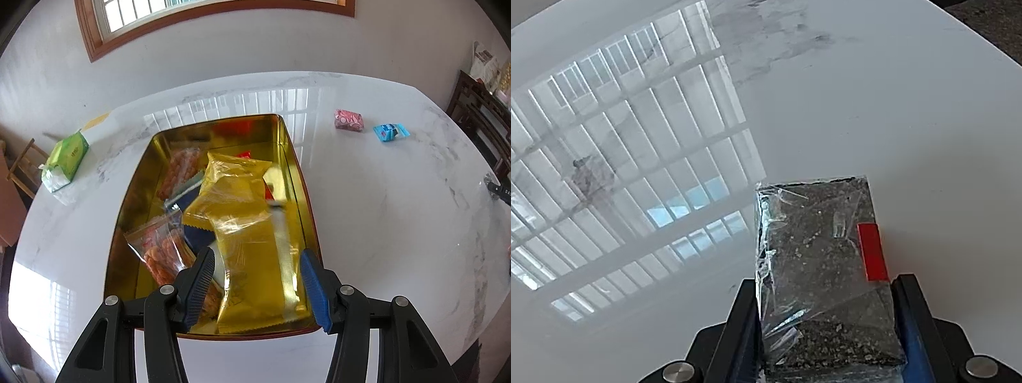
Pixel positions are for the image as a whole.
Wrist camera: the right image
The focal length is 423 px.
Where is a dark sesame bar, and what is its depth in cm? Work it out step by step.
Pixel: (824, 277)
Edge pixels: (757, 289), (887, 277)
Apparent size = sqrt((887 - 757)^2 + (289 - 277)^2) = 131 px
Physical size: about 3.5 cm
Depth = focal length * physical size / apparent size = 423 * 3.5 / 131 = 11.3 cm
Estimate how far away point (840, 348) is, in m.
0.097
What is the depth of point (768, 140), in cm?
18.4
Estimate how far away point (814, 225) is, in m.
0.119
